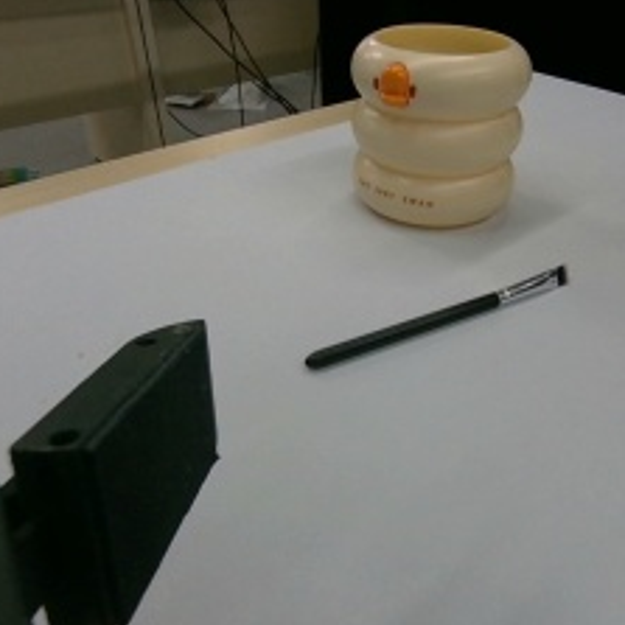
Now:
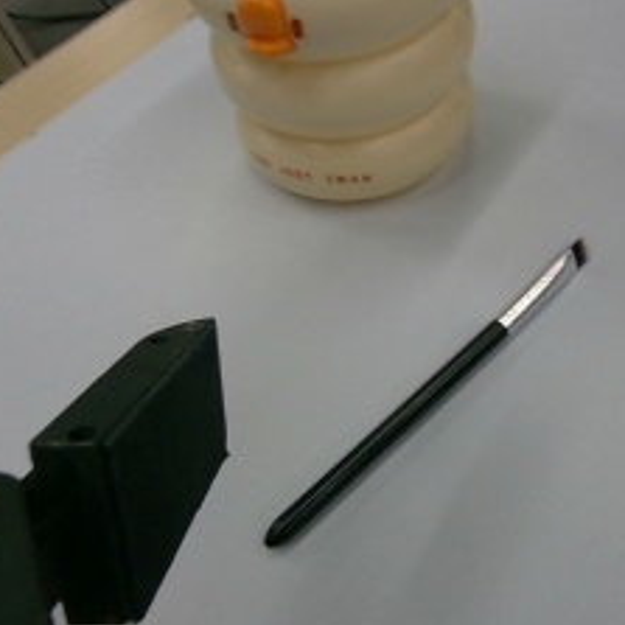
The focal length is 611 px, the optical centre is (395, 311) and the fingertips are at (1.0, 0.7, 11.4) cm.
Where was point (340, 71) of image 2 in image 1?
[430, 128]
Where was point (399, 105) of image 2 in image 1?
[462, 159]
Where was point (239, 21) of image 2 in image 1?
[380, 82]
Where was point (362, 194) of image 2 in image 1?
[425, 220]
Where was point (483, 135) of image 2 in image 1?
[515, 214]
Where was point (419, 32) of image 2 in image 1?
[486, 117]
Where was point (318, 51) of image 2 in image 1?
[420, 110]
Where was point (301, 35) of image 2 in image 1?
[413, 96]
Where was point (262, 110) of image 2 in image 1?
[373, 147]
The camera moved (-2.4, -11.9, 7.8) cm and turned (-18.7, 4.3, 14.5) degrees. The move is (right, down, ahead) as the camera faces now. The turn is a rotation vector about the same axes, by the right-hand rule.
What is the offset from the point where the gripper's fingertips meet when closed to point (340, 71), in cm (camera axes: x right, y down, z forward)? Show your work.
Same point in image 1: (430, 128)
Lens distortion: small
With the camera's turn undone = (430, 128) rotated by (18.7, -4.3, -14.5) degrees = (303, -118)
Disparity in y = -118 - 71 = -189 px
Pixels from centre = -118 - 311 = -429 px
Depth = (focal length * move down - pixels from centre * move ahead) / disparity = (611 * (-11.9) - (-429) * 7.8) / (-189) = (-7270.9 - (-3346.2)) / (-189) = -3924.7 / (-189) = 20.8 cm
Right of the camera = (x - centre x) * depth / focal length = (340 - 395) * 20.8 / 611 = -1.9 cm
Down from the camera = (y - centre y) * depth / focal length = (71 - 311) * 20.8 / 611 = -8.2 cm
Offset = (right, down, depth) - fingertips = (-1.9, -8.2, 20.8) - (1.0, 0.7, 11.4) = (-2.9, -8.9, 9.4) cm
Would closing now pinch that exact spot? no
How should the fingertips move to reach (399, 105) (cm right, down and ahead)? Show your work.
Same point in image 1: (462, 159)
Lens distortion: small
With the camera's turn undone = (462, 159) rotated by (18.7, -4.3, -14.5) degrees = (349, -86)
Disparity in y = -86 - 105 = -191 px
Pixels from centre = -86 - 311 = -397 px
Depth = (focal length * move down - pixels from centre * move ahead) / disparity = (611 * (-11.9) - (-397) * 7.8) / (-191) = (-7270.9 - (-3096.6)) / (-191) = -4174.3 / (-191) = 21.9 cm
Right of the camera = (x - centre x) * depth / focal length = (399 - 395) * 21.9 / 611 = 0.1 cm
Down from the camera = (y - centre y) * depth / focal length = (105 - 311) * 21.9 / 611 = -7.4 cm
Offset = (right, down, depth) - fingertips = (0.1, -7.4, 21.9) - (1.0, 0.7, 11.4) = (-0.9, -8.1, 10.5) cm
Would closing now pinch that exact spot? no
